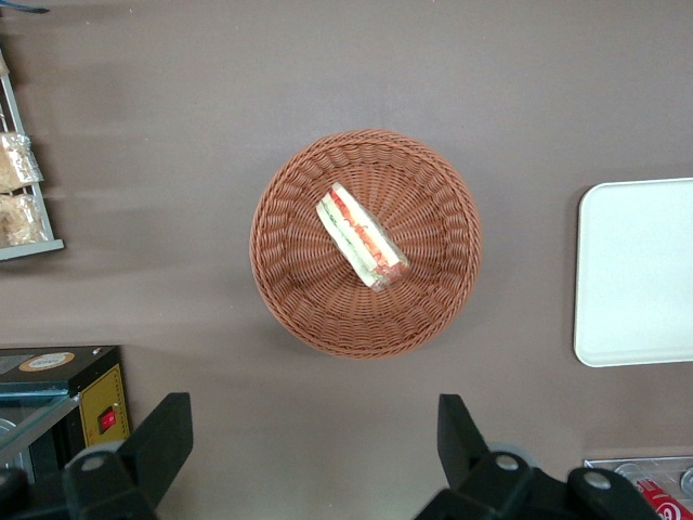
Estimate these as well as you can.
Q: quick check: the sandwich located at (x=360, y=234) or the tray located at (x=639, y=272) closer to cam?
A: The sandwich.
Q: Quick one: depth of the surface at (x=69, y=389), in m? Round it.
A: Roughly 0.50 m.
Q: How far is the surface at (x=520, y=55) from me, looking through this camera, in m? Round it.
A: Roughly 0.54 m.
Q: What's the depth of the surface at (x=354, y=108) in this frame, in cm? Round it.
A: Roughly 55 cm.
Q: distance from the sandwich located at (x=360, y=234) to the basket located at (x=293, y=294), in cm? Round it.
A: Roughly 15 cm.
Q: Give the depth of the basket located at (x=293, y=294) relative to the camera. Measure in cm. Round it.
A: Roughly 58 cm.
